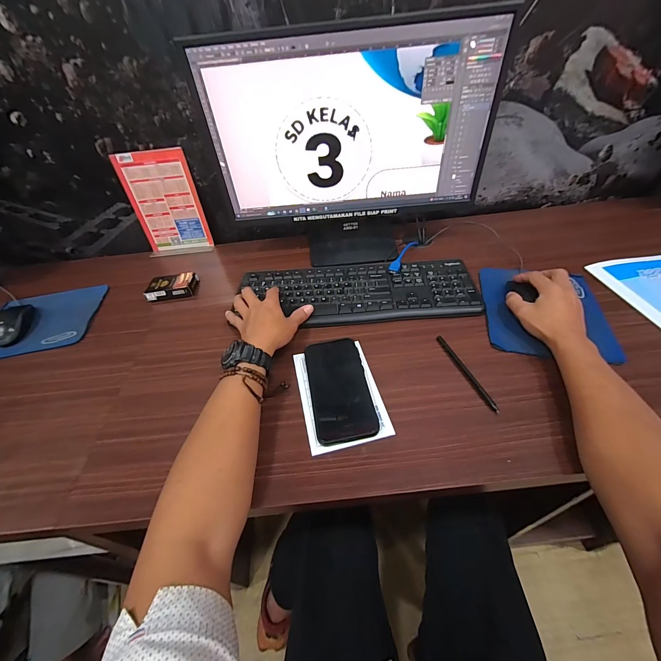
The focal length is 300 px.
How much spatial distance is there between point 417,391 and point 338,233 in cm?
42.8

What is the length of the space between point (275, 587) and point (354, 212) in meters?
0.902

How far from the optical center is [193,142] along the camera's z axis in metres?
0.621

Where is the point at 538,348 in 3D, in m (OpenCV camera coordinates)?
(0.307, 0.026, 0.449)

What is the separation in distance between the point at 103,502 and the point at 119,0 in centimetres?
73.8

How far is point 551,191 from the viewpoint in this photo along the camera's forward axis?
0.760 metres

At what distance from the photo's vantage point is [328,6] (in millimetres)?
501

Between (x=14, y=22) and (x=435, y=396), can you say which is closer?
(x=435, y=396)

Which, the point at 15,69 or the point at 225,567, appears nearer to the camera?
the point at 225,567

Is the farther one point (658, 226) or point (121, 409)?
point (658, 226)

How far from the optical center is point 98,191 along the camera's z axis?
674mm

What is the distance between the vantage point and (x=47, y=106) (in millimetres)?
568

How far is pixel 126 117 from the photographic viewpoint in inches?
23.14

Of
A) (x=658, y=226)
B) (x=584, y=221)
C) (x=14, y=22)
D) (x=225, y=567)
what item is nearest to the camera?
(x=225, y=567)

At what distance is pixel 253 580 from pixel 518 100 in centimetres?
136.7

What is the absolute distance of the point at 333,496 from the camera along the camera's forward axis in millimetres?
340

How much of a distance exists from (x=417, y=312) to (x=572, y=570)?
924 mm

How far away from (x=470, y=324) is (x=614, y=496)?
10.60 inches

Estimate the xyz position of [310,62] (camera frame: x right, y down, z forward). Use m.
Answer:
(-0.031, -0.411, 0.465)

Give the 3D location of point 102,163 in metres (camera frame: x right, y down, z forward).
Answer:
(-0.478, -0.350, 0.638)

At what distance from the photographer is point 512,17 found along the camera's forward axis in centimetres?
43.5

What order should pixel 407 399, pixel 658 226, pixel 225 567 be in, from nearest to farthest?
pixel 225 567 < pixel 407 399 < pixel 658 226

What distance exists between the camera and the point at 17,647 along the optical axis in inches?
33.53
